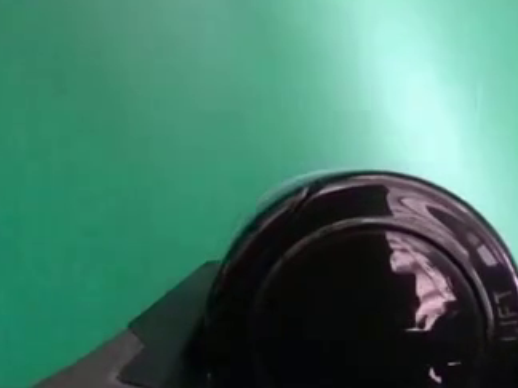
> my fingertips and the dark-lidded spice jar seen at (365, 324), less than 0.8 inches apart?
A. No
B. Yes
A.
